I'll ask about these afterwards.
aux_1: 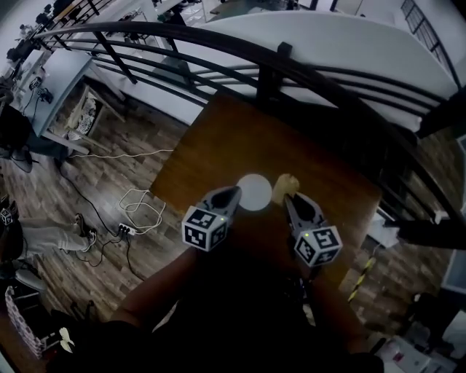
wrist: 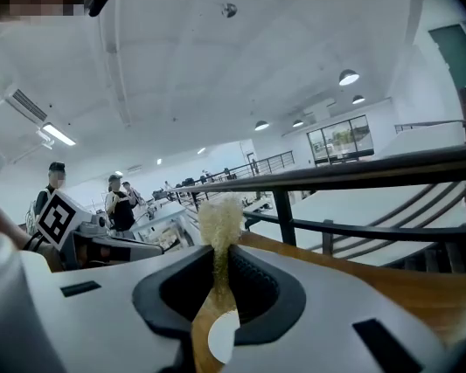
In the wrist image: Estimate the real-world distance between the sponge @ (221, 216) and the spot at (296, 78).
16.6 ft

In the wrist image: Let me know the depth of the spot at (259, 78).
10.4 ft

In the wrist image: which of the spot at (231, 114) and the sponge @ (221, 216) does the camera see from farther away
the spot at (231, 114)

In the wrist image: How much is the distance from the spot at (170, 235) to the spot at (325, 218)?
7.2 ft

